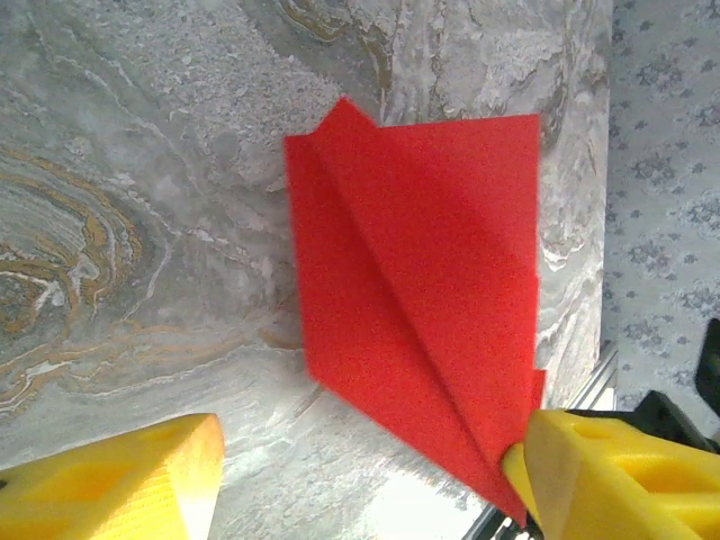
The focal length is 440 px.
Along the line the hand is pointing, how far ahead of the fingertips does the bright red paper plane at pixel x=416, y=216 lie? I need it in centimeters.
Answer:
Looks like 8.6 cm.
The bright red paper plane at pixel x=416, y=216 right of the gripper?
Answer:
Yes
